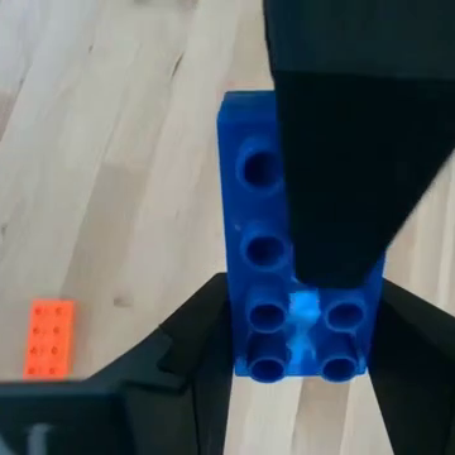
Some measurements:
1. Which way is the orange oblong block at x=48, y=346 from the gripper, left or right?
Hmm, left.
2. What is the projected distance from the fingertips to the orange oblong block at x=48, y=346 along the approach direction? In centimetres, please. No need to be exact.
Approximately 19 cm.
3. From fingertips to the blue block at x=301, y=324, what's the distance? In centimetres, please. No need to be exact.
Distance is 2 cm.
